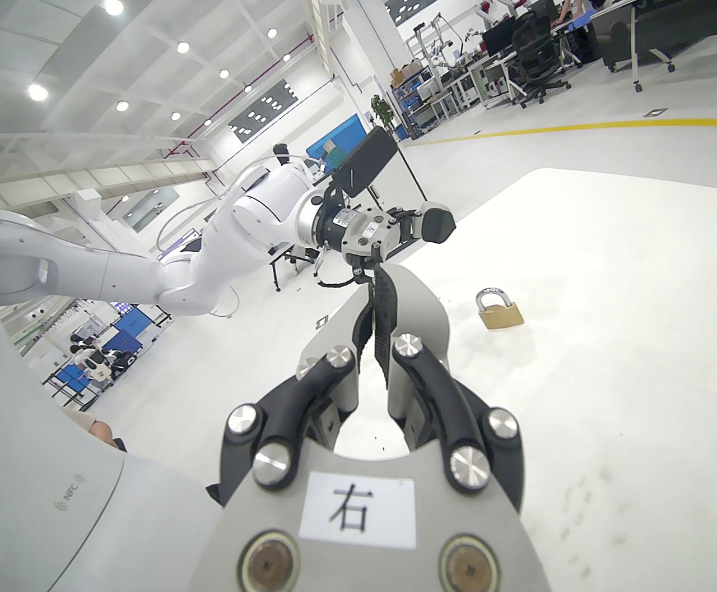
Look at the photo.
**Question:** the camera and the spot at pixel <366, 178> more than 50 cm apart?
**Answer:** No.

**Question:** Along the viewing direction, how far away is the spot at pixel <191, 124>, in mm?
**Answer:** 5577 mm.

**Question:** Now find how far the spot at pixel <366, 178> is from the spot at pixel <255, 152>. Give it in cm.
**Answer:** 677.8 cm.

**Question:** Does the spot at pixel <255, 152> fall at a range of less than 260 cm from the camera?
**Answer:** No.

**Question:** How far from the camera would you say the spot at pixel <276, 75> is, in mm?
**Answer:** 5646 mm.

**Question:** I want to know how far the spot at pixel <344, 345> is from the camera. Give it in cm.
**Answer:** 9.1 cm.

